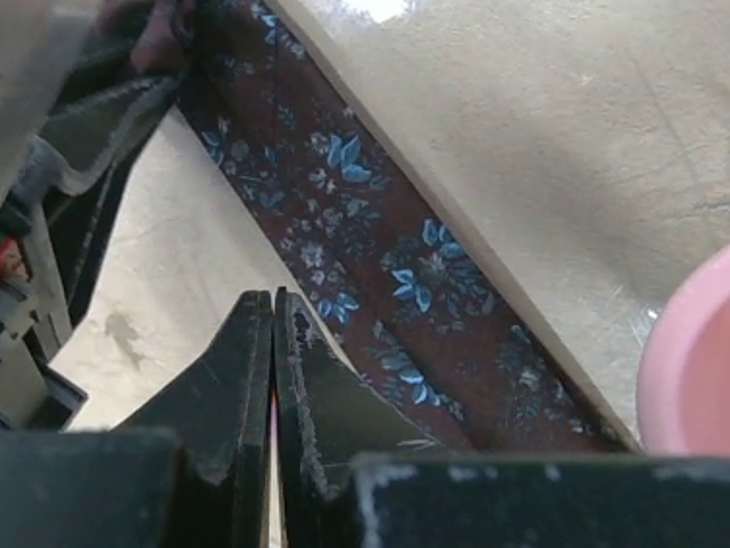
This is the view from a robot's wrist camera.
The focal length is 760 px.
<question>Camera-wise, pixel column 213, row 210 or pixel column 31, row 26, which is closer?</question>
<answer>Pixel column 31, row 26</answer>
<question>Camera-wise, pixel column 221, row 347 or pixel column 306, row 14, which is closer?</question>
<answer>Pixel column 221, row 347</answer>
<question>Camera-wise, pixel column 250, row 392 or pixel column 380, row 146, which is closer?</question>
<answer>Pixel column 250, row 392</answer>
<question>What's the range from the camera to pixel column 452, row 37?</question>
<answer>7.7 inches</answer>
